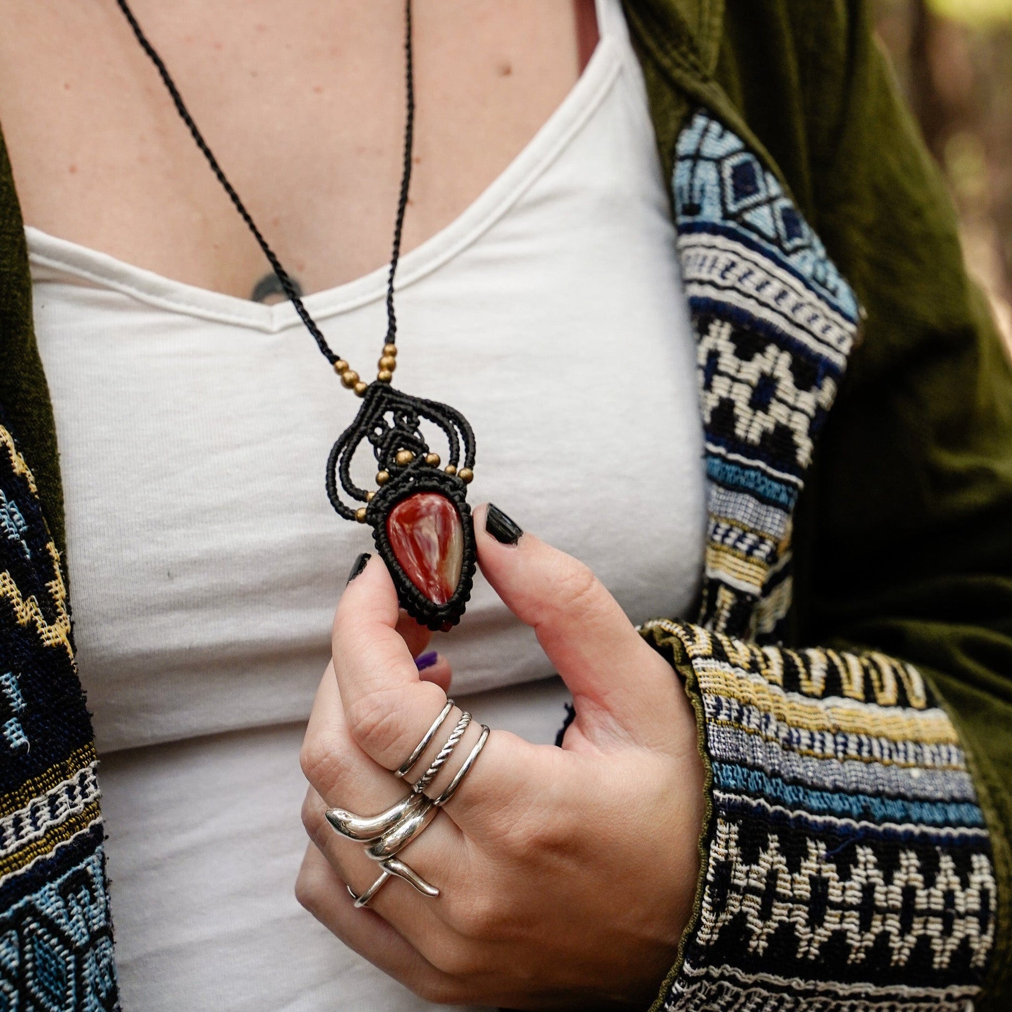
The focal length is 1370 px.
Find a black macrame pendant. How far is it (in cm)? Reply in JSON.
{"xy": [414, 501], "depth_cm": 34.2}
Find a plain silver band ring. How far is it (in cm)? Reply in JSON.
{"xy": [424, 741], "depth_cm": 30.7}
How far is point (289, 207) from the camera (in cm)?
39.5
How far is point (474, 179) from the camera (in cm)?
40.4
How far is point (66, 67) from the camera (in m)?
0.377
